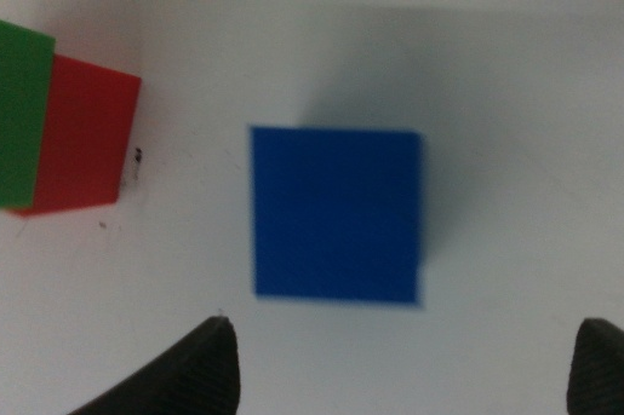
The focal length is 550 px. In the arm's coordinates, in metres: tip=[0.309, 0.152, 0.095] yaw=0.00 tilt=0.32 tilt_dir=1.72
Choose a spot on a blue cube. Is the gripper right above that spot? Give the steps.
Blue cube: pixel (336, 176)
Where the gripper would land: (399, 295)
Error right in the image ≈ -0.019 m
Error up in the image ≈ 0.044 m
Image right, in the arm's axes = (cos(yaw), sin(yaw)) = (cos(0.00), sin(0.00)) = (1.000, 0.000)
Image up, in the arm's axes = (-sin(yaw), cos(yaw)) = (0.000, 1.000)
Move = error right · image right + error up · image up = -0.019 · (1.000, 0.000) + 0.044 · (0.000, 1.000) = (-0.019, 0.044) m
Goal = tip + move = (0.309, 0.152) + (-0.019, 0.044) = (0.290, 0.196) m
Distance to move = √((-0.019)² + 0.044²) = 0.048 m
Lined up (within 0.02 m)? 0.048 ≥ 0.02, so no
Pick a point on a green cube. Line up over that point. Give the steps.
Green cube: pixel (17, 47)
Where the gripper would land: (399, 295)
Error right in the image ≈ -0.101 m
Error up in the image ≈ 0.077 m
Image right, in the arm's axes = (cos(yaw), sin(yaw)) = (cos(0.00), sin(0.00)) = (1.000, 0.000)
Image up, in the arm's axes = (-sin(yaw), cos(yaw)) = (0.000, 1.000)
Move = error right · image right + error up · image up = -0.101 · (1.000, 0.000) + 0.077 · (0.000, 1.000) = (-0.101, 0.077) m
Goal = tip + move = (0.309, 0.152) + (-0.101, 0.077) = (0.208, 0.229) m
Distance to move = √((-0.101)² + 0.077²) = 0.127 m
Already lined up (within 0.02 m)? 0.127 ≥ 0.02, so no
